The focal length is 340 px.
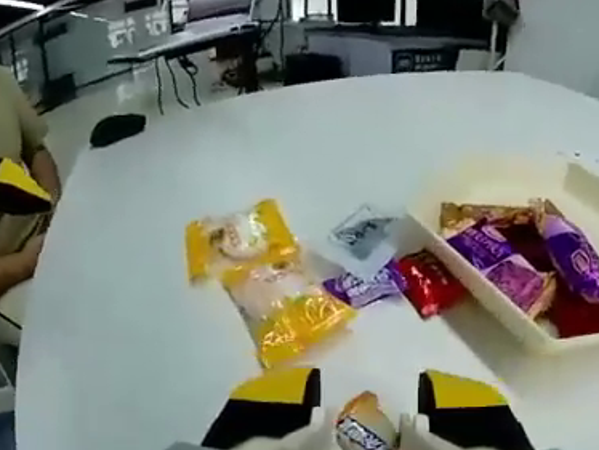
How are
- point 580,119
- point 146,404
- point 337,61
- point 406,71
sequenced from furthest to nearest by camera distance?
point 337,61 → point 406,71 → point 580,119 → point 146,404

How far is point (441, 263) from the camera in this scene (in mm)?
179

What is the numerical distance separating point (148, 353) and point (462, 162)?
10.15 inches

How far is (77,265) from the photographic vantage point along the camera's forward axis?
0.753 ft

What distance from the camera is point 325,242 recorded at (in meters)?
0.205

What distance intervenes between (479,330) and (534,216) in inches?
3.32

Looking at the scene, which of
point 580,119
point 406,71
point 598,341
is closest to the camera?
point 598,341

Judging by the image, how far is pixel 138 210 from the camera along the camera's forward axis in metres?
0.286

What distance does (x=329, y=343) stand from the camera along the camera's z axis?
0.162 metres

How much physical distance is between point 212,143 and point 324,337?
0.314 metres

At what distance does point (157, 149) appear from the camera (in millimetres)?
409

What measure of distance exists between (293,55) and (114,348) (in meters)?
2.662

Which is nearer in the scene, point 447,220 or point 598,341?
point 598,341

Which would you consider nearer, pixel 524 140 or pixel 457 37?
pixel 524 140

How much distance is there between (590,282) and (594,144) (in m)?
0.410

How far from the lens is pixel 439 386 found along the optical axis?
0.085 metres

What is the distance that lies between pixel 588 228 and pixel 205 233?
0.971 ft

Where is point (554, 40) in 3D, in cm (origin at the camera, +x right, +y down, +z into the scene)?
(168.3, -129.4, 156.2)

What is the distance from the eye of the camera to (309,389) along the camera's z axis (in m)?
0.090

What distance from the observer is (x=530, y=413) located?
0.109m

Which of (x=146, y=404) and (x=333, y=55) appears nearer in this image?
(x=146, y=404)

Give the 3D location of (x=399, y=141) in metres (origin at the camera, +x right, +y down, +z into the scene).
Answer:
(0.112, -0.095, 0.364)

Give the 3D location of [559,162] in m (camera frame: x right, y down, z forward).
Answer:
(0.235, -0.058, 0.238)
